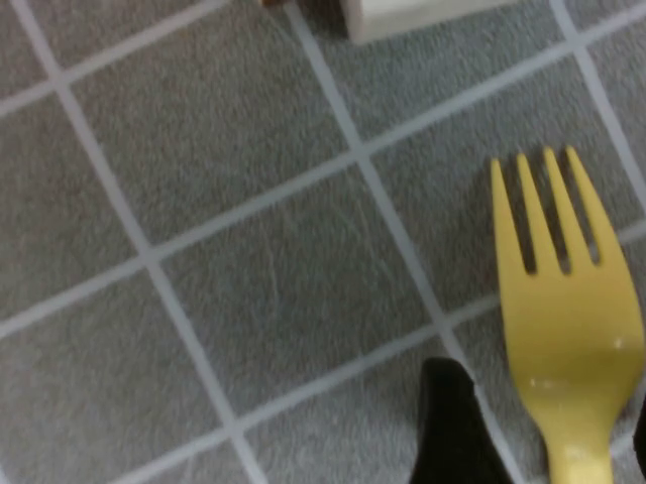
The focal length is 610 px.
By my estimate, the point at 523,109 is 5.5 inches from the camera.
Between the point at 629,329 and the point at 523,109, the distance is 2.1 inches.
Measured from the camera, the point at 629,329 is 5.0 inches away.
From the viewpoint of this photo, the point at 540,283 is 5.2 inches away.
The distance between the lens and the point at 634,57 is 5.5 inches.
